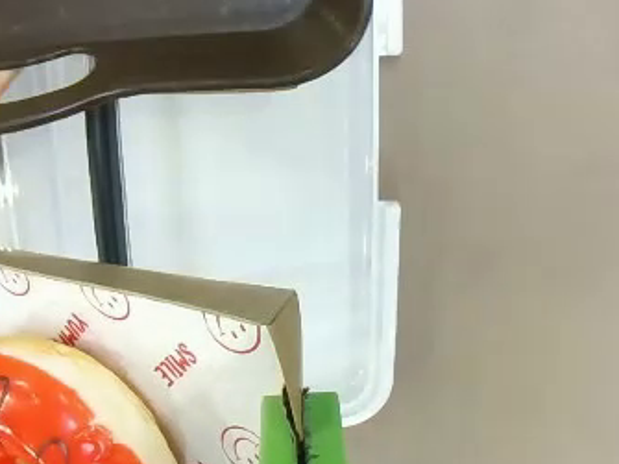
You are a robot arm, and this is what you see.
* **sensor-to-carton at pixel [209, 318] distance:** 0.152 m
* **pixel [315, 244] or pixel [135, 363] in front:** Pixel [135, 363]
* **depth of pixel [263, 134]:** 0.465 m
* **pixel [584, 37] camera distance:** 0.437 m
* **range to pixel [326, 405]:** 0.143 m
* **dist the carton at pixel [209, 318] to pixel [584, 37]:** 0.393 m
